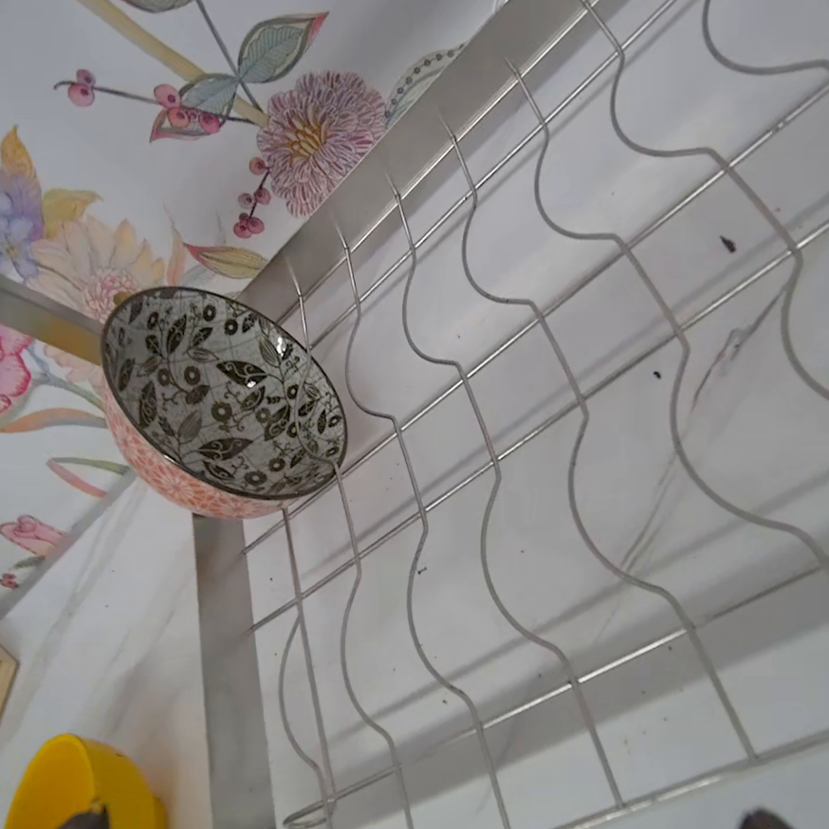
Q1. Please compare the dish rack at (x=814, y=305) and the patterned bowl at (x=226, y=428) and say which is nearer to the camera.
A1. The dish rack

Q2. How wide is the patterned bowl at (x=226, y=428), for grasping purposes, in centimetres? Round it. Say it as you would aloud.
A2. Eleven centimetres

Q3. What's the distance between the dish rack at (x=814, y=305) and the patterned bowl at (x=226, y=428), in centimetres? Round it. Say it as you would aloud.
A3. Twenty-seven centimetres

